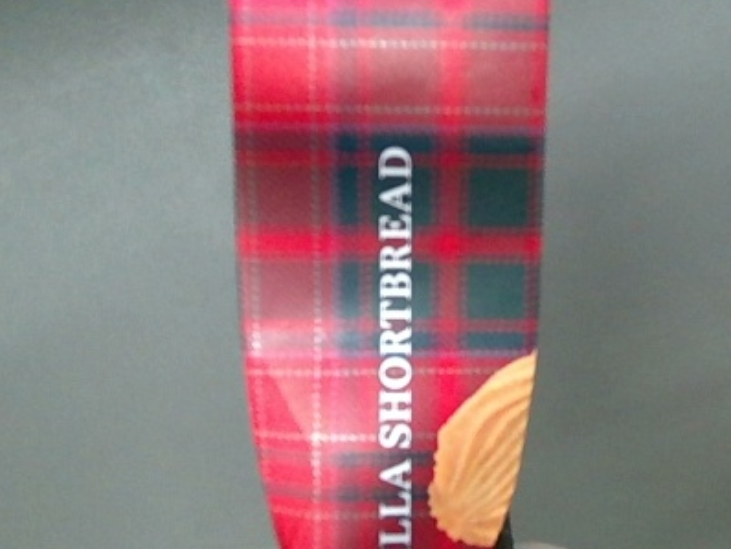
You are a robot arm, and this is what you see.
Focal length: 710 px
When the spot at pixel 357,37 and the spot at pixel 162,404 are compared by distance to the camera, the closer is the spot at pixel 357,37.
The spot at pixel 199,224 is at a depth of 46.1 cm.
The spot at pixel 351,37 is at a depth of 8.8 cm.
In the real scene, the spot at pixel 162,404 and the spot at pixel 324,379 are separated by 41.4 cm, point to point.
The camera sees the spot at pixel 316,140 at a depth of 9.1 cm.
